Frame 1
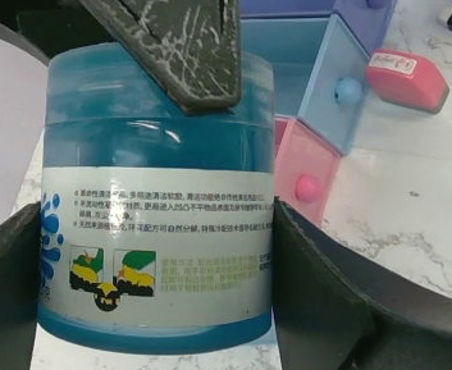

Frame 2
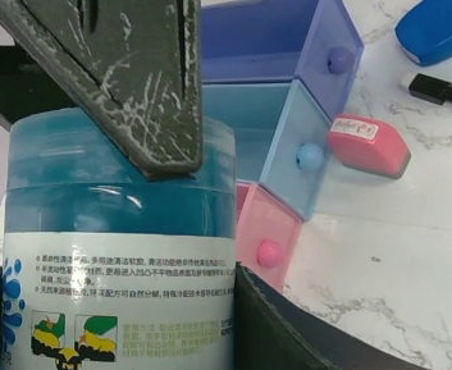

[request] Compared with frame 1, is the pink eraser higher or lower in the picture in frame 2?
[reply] lower
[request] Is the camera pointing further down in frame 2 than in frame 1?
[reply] no
